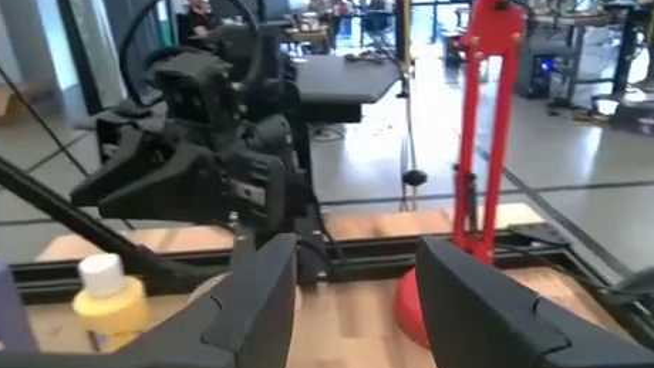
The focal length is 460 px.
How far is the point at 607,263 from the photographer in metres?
2.076

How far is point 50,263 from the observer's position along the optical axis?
1.963 ft

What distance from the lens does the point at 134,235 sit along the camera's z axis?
27.26 inches

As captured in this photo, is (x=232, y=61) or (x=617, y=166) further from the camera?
(x=617, y=166)

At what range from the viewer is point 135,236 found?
0.688m

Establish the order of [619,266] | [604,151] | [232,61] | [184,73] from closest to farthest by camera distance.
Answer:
[184,73]
[232,61]
[619,266]
[604,151]

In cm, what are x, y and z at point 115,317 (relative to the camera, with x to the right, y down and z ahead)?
(-15.1, 9.5, 32.2)

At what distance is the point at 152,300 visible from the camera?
1.808ft

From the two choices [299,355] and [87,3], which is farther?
[87,3]

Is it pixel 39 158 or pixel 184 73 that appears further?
pixel 39 158

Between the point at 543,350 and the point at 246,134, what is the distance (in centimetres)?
31.8

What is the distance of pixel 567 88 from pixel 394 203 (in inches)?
114.27

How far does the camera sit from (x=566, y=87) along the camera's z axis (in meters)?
4.552

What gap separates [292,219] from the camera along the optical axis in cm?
54.7

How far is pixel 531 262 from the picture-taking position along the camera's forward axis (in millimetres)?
587

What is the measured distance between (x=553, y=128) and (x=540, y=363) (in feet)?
14.449

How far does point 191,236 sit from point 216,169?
1.310 feet

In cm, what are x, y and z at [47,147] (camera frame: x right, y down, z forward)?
(-241.1, -31.7, 393.3)

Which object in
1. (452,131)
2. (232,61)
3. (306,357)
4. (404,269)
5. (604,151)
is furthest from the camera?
(452,131)

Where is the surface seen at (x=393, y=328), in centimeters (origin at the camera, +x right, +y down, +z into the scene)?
(7.1, 15.7, 49.2)

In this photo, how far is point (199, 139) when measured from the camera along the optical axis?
0.338m

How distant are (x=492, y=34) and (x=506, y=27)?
0.040ft

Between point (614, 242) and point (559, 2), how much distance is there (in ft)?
10.395
